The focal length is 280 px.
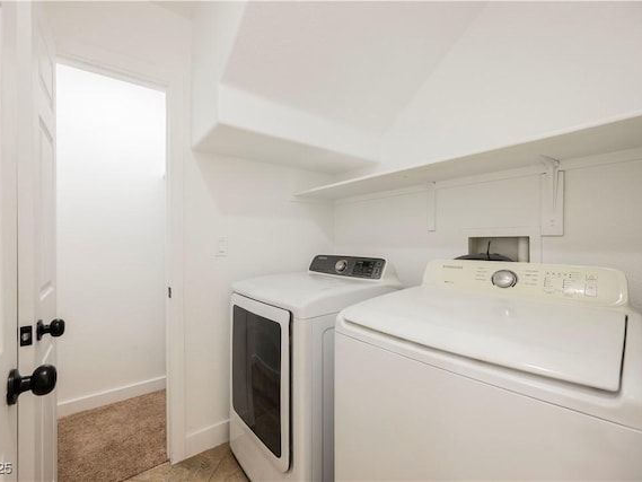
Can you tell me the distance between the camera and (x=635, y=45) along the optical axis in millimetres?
1127

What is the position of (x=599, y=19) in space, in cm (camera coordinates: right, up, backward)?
(112, 89, -119)

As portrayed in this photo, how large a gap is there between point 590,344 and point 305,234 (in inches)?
67.0

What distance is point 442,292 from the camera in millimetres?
1256

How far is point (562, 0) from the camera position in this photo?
1.27 meters

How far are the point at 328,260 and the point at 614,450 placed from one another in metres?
1.49

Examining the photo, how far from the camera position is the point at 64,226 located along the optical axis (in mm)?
1956

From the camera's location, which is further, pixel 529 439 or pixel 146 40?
pixel 146 40

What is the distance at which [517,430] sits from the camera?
641 millimetres

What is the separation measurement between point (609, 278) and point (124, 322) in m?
2.87

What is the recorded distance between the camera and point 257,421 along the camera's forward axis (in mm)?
1415

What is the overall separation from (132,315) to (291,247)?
143 cm

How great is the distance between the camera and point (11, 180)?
0.60m

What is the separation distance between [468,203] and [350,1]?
1.14m

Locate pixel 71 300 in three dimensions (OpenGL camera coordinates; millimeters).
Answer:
(-1836, -438, -1991)

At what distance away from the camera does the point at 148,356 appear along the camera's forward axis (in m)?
2.29

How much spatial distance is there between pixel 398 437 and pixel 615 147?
131 centimetres

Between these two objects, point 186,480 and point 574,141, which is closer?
point 574,141

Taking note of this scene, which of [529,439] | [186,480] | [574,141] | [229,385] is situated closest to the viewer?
[529,439]

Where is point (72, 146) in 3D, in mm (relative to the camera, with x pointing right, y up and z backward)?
(-1808, 689, -1970)

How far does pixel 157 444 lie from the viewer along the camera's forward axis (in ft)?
5.67

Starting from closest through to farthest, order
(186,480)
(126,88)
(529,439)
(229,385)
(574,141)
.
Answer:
(529,439) → (574,141) → (186,480) → (229,385) → (126,88)
